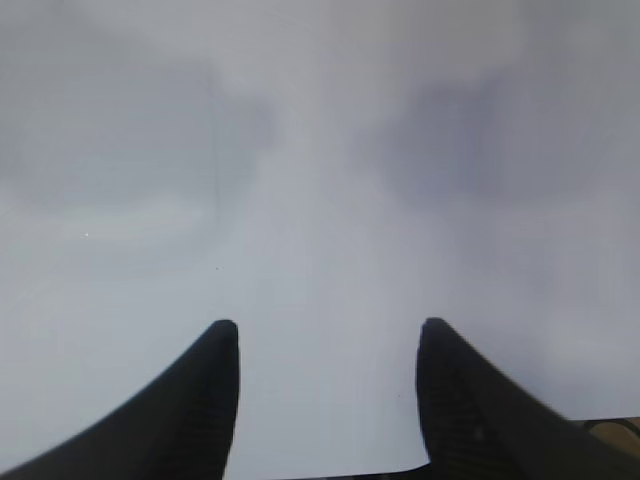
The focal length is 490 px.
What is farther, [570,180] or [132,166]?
[570,180]

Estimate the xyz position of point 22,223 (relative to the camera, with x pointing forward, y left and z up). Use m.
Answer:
(0.222, 0.133, 0.000)

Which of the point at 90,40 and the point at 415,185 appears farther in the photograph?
the point at 415,185

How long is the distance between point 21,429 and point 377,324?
0.177 metres

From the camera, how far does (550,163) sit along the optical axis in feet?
0.832

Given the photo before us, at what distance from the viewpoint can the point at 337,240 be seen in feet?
0.800

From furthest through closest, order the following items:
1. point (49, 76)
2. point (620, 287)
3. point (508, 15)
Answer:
point (620, 287) > point (508, 15) > point (49, 76)

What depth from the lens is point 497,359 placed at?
265mm

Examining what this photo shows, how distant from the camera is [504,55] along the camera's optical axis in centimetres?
24.2

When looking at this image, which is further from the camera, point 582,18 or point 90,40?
point 582,18

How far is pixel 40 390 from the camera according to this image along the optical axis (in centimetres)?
23.2

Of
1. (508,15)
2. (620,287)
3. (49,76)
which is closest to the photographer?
(49,76)

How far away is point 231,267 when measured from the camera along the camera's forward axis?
238 mm

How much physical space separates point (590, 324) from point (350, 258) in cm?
13.9

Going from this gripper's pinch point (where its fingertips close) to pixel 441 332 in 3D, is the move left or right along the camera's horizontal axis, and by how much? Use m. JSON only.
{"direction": "right", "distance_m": 0.024}

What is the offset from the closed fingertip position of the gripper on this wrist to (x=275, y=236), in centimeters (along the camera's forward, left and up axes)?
(11.9, 2.4, 2.5)

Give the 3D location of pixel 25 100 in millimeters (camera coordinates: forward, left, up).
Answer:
(215, 127, 53)

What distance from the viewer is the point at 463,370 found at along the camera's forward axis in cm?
9.2

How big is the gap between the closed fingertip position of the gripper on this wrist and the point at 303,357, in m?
0.133

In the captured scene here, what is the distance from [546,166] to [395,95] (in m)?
0.087

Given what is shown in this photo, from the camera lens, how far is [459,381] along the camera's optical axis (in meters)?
0.090

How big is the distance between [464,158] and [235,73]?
11.9cm

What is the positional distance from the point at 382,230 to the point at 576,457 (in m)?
0.183

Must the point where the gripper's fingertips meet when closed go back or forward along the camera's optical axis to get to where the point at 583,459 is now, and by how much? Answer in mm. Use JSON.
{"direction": "back", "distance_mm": 56}

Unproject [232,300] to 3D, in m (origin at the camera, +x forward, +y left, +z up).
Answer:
(0.240, 0.043, -0.038)

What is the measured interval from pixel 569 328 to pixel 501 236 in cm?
6.6

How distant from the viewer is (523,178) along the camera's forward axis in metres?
0.253
